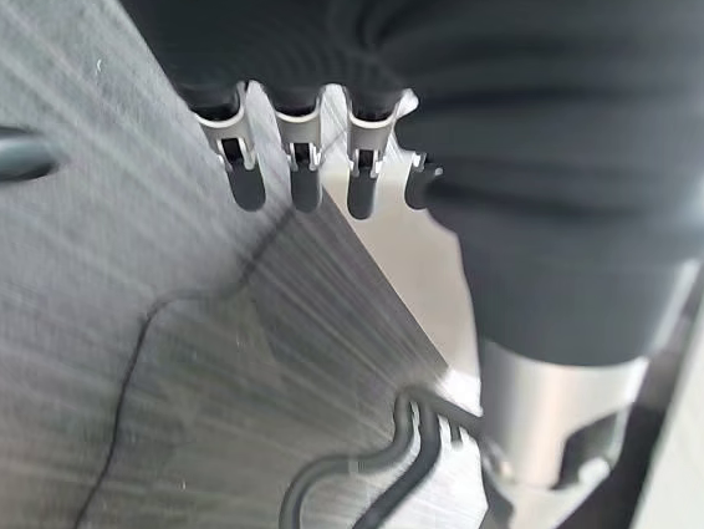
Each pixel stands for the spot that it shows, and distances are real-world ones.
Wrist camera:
Euclidean distance pixel (225, 32) to pixel (479, 135)	0.045 m
Euclidean distance pixel (368, 359) to pixel (169, 179)	0.796 m
Euclidean distance pixel (188, 37) to pixel (62, 442)	0.826 m
pixel (368, 359) camera depth	1.236 m
farther from camera (pixel (62, 442) vs pixel (515, 81))	Pixel (62, 442)
more remote of pixel (169, 179) and pixel (225, 32)	Pixel (169, 179)
